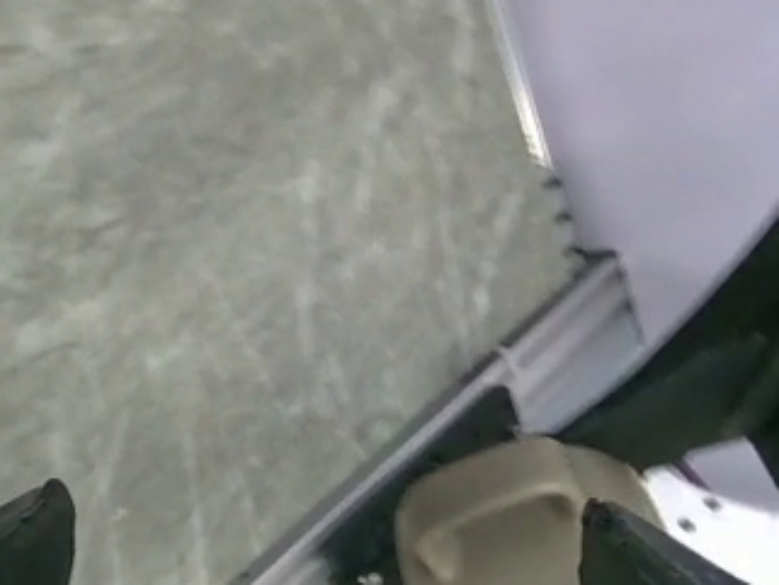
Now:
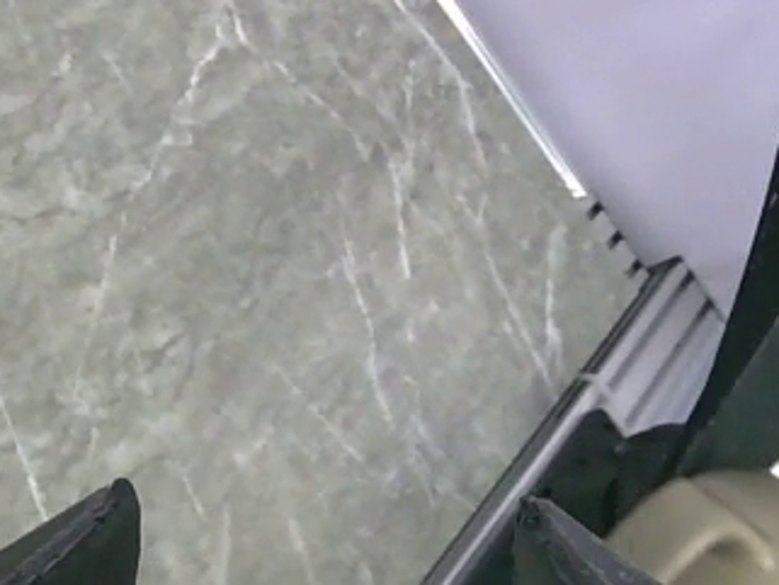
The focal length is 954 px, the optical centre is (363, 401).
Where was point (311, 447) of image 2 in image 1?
[225, 366]
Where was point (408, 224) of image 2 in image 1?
[377, 156]
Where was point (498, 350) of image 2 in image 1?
[427, 306]
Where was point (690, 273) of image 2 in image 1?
[619, 270]
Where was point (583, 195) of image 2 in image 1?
[545, 165]
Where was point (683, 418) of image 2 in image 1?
[579, 406]
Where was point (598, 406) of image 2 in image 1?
[503, 382]
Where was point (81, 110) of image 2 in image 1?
out of view
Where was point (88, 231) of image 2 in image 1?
[48, 81]
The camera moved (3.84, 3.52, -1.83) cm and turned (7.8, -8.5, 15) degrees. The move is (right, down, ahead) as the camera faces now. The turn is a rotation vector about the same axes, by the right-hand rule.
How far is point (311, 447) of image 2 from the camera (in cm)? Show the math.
Match in image 1: (225, 366)
Lens distortion: small
Corrected for the turn = (225, 366) rotated by (-7.8, 8.5, -15) degrees = (378, 513)
Parallax in x = 378 - 311 = 67 px
Pixels from centre = 378 - 363 = 15 px
Depth = (focal length * move right - pixels from centre * move ahead) / parallax = (954 * 3.84 - 15 * (-1.83)) / 67 = (3663.36 - (-27.45)) / 67 = 3690.81 / 67 = 55.1 cm
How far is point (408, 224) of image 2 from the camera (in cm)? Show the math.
Match in image 1: (377, 156)
Lens distortion: small
Corrected for the turn = (377, 156) rotated by (-7.8, 8.5, -15) degrees = (470, 274)
Parallax in x = 470 - 408 = 62 px
Pixels from centre = 470 - 363 = 107 px
Depth = (focal length * move right - pixels from centre * move ahead) / parallax = (954 * 3.84 - 107 * (-1.83)) / 62 = (3663.36 - (-195.81)) / 62 = 3859.17 / 62 = 62.2 cm
